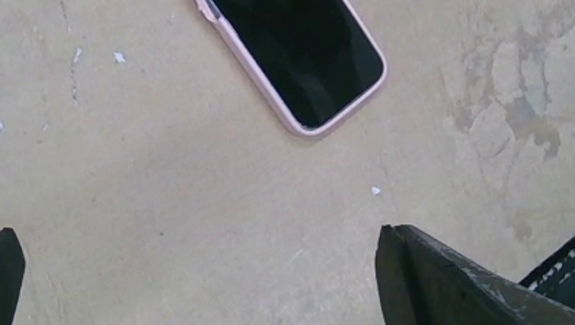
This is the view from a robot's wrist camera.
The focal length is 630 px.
The pink phone at pixel 272,3 lies at roughly 13.8 in from the camera.
The extra depth of the point at 29,252 over the point at 405,241 is 6.3 in.
The point at 118,193 is at a depth of 12.4 in.
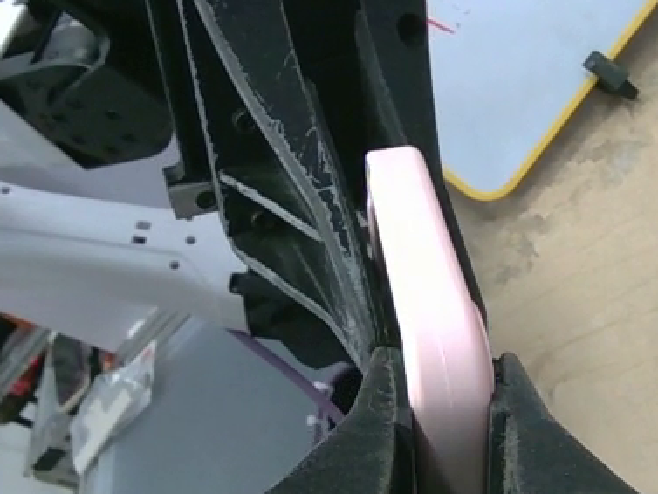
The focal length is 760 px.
The pale pink soft-rimmed phone case at pixel 426,257 lies at roughly 4.9 in from the camera.
The extra depth of the point at 117,472 over the point at 309,75 is 26.9 in.
The point at 416,77 is at a depth of 7.6 in.
